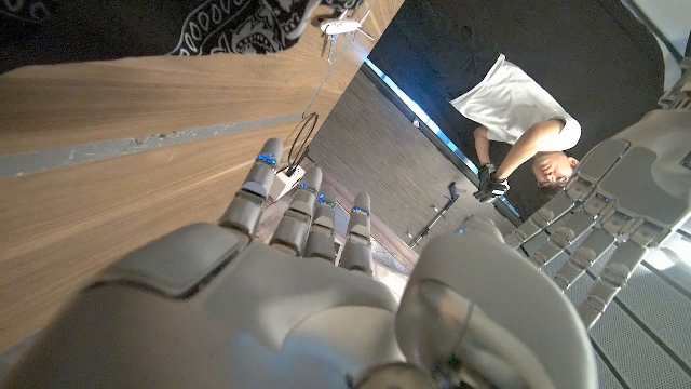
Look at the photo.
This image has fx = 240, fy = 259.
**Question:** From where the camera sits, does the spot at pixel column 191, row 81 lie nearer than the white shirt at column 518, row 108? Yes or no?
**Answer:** Yes.

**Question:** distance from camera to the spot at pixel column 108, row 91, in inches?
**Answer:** 7.0 inches.

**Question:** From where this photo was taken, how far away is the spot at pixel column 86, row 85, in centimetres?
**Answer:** 16.4 centimetres.

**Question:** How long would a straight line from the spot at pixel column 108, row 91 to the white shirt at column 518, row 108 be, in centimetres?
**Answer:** 148.8 centimetres.

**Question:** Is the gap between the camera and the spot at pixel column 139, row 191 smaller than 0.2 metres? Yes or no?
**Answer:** No.

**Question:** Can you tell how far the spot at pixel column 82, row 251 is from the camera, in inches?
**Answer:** 10.4 inches.

